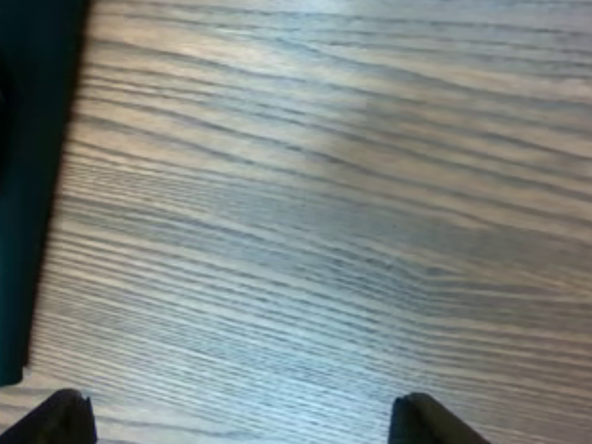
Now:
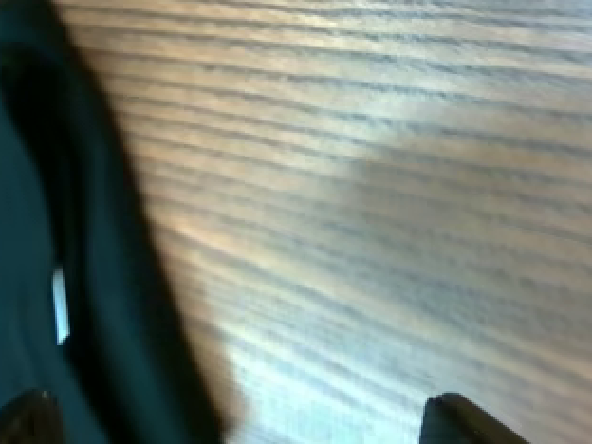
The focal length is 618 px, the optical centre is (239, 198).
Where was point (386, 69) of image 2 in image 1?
out of view
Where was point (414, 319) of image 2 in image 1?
[274, 58]
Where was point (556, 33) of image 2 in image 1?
out of view
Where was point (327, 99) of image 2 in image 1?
out of view
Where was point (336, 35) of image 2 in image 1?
out of view
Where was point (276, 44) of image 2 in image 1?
out of view
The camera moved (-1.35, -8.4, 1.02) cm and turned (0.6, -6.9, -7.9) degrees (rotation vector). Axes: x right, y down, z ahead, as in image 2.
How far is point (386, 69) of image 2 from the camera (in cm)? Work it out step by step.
Match in image 1: out of view, so can't triangulate
Depth by eye ≈ 19.2 cm
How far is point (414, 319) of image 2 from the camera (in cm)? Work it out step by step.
Match in image 1: (274, 58)
Lens distortion: small
Without the rotation = (274, 58) rotated by (-0.6, 6.9, 7.9) degrees = (368, 74)
Shift in y = 74 - 319 = -245 px
Pixels from centre = 74 - 198 = -124 px
Depth = (focal length × move down - pixels from centre × move ahead) / shift = (618 × (-8.4) - (-124) × 1.02) / (-245) = (-5191.2 - (-126.48)) / (-245) = -5064.72 / (-245) = 20.7 cm
